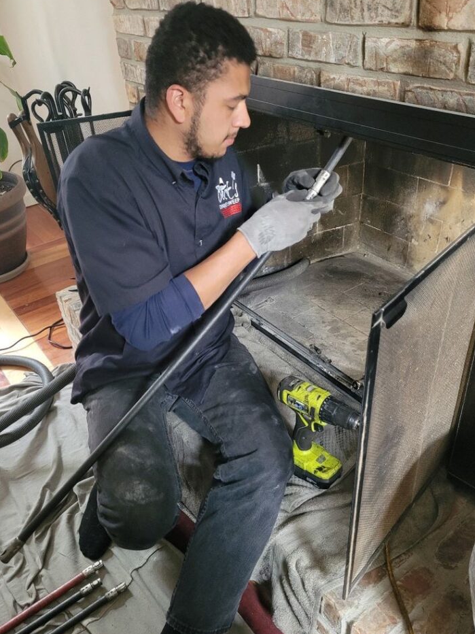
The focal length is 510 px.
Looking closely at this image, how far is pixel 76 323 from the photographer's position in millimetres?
1896

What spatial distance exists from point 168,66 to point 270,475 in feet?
2.83

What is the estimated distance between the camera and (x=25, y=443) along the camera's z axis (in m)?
1.71

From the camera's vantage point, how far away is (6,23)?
2.90m

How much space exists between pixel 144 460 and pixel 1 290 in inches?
72.0

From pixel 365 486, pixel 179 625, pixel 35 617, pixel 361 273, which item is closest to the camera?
pixel 365 486

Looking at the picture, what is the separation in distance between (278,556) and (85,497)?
0.66 metres

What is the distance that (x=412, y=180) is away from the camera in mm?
1495

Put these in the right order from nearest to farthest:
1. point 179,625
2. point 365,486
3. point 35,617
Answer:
1. point 365,486
2. point 179,625
3. point 35,617

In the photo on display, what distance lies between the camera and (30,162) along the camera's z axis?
1.98 meters

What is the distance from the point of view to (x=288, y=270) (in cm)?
171

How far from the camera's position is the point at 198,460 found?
4.21ft

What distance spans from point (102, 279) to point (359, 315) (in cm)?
83

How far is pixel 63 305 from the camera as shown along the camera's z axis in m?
1.98

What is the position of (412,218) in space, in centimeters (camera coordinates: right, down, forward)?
(53, -29, 155)

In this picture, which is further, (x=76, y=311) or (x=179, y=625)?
(x=76, y=311)

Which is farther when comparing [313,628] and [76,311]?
[76,311]

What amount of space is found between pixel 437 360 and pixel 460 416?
1.04 ft

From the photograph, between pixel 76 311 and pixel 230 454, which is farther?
pixel 76 311

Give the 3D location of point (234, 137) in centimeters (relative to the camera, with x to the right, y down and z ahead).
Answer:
(-1, -39, 112)

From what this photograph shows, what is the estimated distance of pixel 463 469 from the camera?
1170 mm

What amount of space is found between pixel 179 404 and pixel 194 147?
1.97ft

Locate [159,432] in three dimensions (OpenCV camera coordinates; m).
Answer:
(-0.18, 0.27, 1.20)
